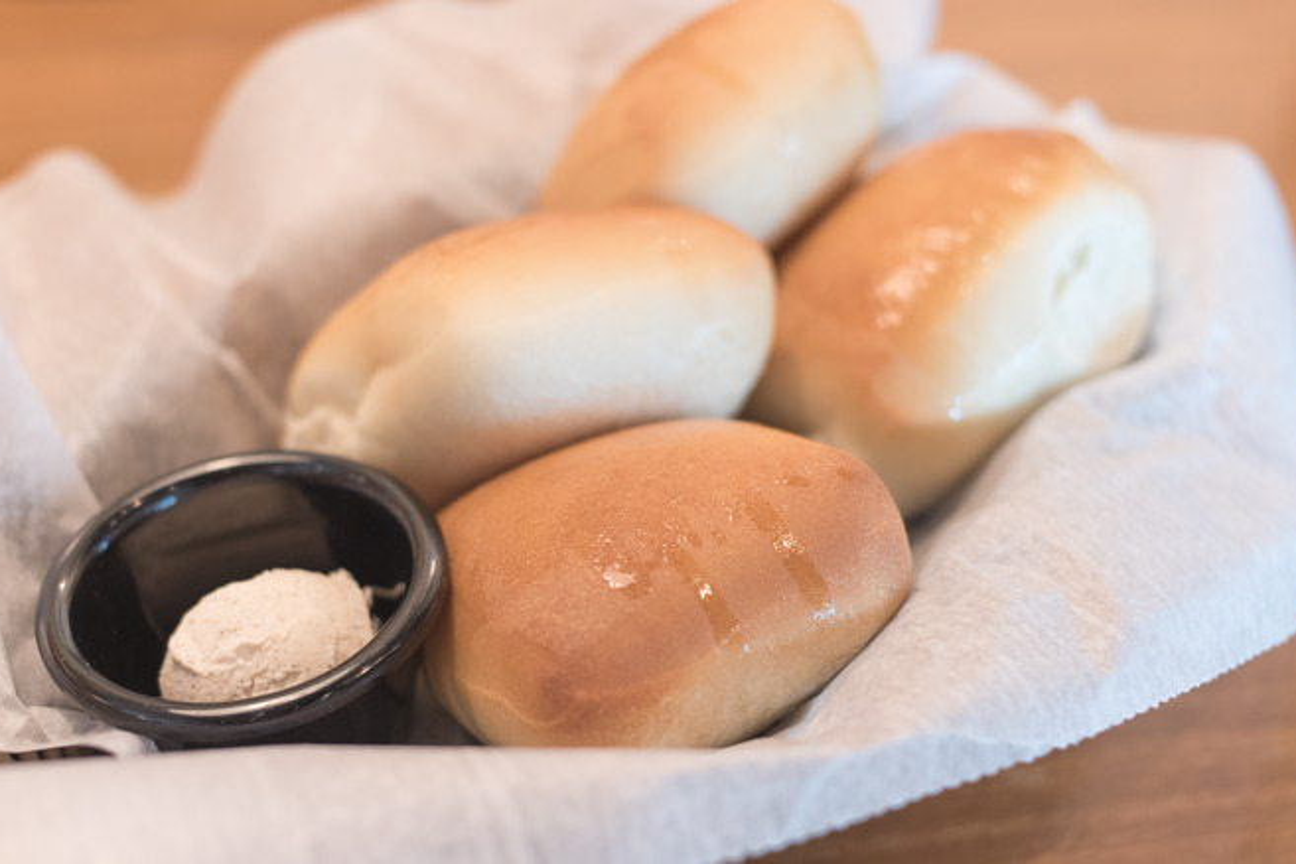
Straight-line distance, the spot at [460, 442] to the butter scoop at [265, 636]: 0.050 meters.
From where the picture was taken, the butter scoop at [265, 636] is about 0.242 meters away.
Straight-line distance, the small black dip bowl at [217, 551] to the golden brown bread roll at [535, 342]: 0.067 meters.
Measured from the camera, the golden brown bread roll at [535, 342] is 0.263 meters away.
